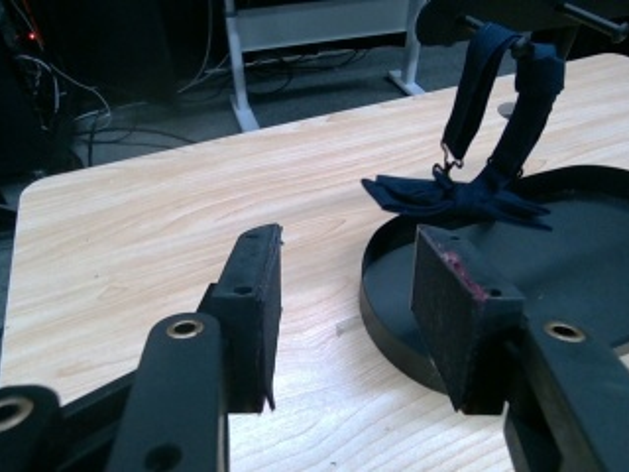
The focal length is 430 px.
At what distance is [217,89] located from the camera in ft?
6.09

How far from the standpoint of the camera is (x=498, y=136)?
0.48 meters

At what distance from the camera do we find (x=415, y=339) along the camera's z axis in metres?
0.29

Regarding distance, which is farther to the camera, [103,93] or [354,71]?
[354,71]

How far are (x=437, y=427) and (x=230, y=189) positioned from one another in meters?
0.27

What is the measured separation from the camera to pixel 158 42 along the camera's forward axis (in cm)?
136.6

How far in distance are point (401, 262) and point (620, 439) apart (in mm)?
297

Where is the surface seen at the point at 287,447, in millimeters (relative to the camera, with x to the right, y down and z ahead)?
(-16, 124, 249)

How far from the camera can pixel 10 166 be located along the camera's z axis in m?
1.31

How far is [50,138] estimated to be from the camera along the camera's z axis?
137.3 centimetres

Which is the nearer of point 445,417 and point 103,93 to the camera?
point 445,417

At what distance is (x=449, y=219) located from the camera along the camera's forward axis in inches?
14.75

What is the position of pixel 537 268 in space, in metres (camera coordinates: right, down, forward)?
(0.176, 0.026, 0.339)

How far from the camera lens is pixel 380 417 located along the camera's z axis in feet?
0.85

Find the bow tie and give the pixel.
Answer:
(453, 195)

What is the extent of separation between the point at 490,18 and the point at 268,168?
0.26 metres

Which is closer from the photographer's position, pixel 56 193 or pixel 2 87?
pixel 56 193
